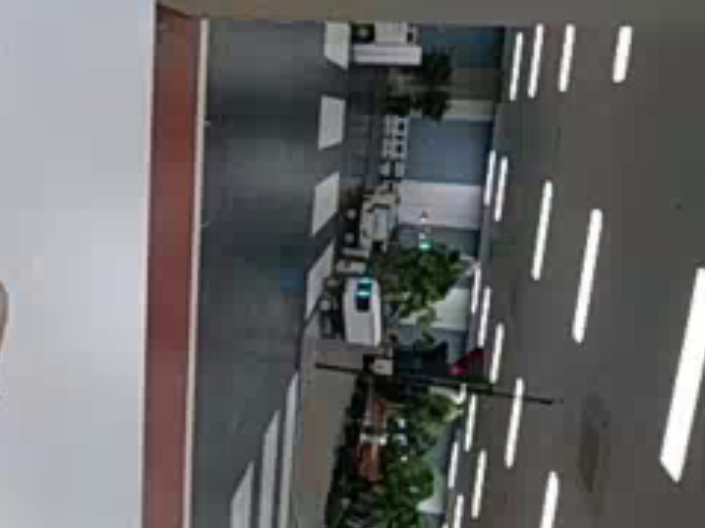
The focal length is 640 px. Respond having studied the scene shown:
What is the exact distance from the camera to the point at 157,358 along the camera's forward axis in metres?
3.003

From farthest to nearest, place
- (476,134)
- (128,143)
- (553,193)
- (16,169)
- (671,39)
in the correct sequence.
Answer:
1. (476,134)
2. (553,193)
3. (671,39)
4. (128,143)
5. (16,169)

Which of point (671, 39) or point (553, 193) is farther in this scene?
point (553, 193)

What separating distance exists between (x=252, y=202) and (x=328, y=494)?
730.7 cm

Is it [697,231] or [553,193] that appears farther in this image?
[553,193]

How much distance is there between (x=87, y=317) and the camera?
18.22 inches

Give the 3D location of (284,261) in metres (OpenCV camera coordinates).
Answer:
(-0.598, -0.027, 5.491)

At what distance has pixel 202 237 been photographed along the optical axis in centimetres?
334.5

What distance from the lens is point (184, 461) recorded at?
3.397 m

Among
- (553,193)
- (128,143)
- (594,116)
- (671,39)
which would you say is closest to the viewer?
(128,143)

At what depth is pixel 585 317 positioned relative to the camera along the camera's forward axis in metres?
6.368

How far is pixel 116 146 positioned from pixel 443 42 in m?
13.139

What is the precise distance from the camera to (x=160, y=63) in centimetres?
255.5

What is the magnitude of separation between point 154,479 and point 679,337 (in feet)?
10.697

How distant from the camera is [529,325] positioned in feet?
29.125

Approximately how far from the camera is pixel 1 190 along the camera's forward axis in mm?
346

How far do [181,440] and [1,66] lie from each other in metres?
3.275

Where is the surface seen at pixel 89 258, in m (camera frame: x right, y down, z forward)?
(-0.198, -0.004, 0.458)

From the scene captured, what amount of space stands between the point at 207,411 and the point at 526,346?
595.2 cm

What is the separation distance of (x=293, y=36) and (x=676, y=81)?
273.9 centimetres

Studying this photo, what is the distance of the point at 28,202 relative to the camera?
1.224 feet

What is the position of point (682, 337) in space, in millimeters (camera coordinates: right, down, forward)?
(1978, 441, 4292)

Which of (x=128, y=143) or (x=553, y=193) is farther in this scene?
(x=553, y=193)
